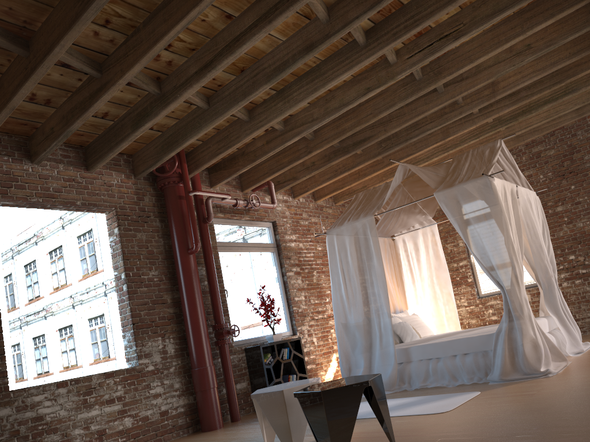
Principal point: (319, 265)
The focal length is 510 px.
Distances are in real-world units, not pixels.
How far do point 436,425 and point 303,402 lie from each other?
1.13 m

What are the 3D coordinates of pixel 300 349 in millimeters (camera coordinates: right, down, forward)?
(-279, 1204, 7267)

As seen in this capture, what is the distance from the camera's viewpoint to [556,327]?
6558 mm

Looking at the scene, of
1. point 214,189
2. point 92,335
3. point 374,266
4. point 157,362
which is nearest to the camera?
point 157,362

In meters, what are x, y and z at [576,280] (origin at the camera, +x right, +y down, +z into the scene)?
(4.05, 0.25, 8.03)

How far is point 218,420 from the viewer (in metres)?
5.83

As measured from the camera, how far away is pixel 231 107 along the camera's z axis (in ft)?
16.6

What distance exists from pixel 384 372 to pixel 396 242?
8.78ft

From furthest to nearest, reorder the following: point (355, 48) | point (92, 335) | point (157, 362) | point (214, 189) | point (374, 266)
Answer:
point (92, 335), point (214, 189), point (374, 266), point (157, 362), point (355, 48)

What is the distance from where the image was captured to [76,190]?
5.48m

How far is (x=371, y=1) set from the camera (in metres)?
4.07

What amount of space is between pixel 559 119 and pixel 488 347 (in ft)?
15.3

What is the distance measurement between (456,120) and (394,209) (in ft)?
7.25

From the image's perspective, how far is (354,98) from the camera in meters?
5.57

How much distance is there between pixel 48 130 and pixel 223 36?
203 centimetres

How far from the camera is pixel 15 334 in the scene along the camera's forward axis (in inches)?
1265

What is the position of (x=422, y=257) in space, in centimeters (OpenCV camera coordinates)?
(157, -11, 779)

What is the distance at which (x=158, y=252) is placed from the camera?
6.10 meters

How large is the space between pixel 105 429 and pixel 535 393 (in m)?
4.08

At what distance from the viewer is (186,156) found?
6.43 m

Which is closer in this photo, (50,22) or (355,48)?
(50,22)

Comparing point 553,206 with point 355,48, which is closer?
point 355,48

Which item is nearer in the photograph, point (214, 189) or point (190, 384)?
point (190, 384)
